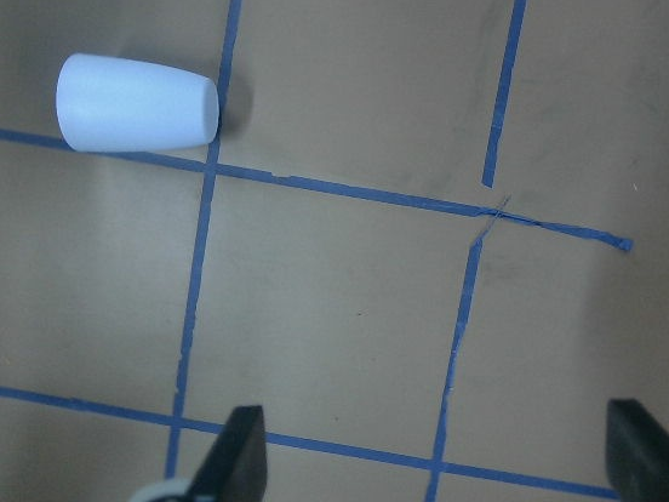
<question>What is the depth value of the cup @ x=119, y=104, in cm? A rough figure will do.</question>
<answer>Close to 43 centimeters.</answer>
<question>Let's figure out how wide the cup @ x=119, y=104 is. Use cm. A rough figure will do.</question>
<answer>Around 7 centimeters, I'd say.</answer>
